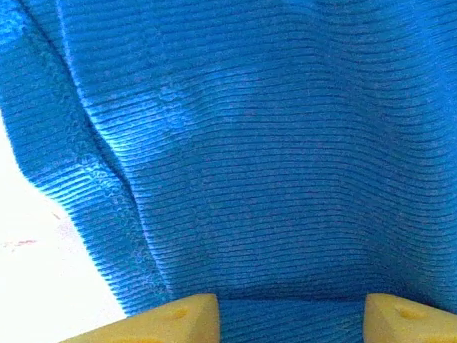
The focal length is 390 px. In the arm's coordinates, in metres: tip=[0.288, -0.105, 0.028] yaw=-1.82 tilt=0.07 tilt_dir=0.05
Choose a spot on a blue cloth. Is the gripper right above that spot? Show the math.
Blue cloth: pixel (290, 120)
Where the gripper would land: (291, 310)
Offset right in the image ≈ 0.000 m
Offset up in the image ≈ 0.044 m
Image right, in the arm's axes = (cos(yaw), sin(yaw)) = (cos(-1.82), sin(-1.82)) = (-0.247, -0.969)
Image up, in the arm's axes = (-sin(yaw), cos(yaw)) = (0.969, -0.247)
Move = offset right × image right + offset up × image up = 0.000 × (-0.247, -0.969) + 0.044 × (0.969, -0.247) = (0.043, -0.011) m
Target = tip + move = (0.288, -0.105) + (0.043, -0.011) = (0.331, -0.116) m
Length of the move = √(0.043² + (-0.011)²) = 0.044 m
Lined up (within 0.02 m)? 0.044 ≥ 0.02, so no
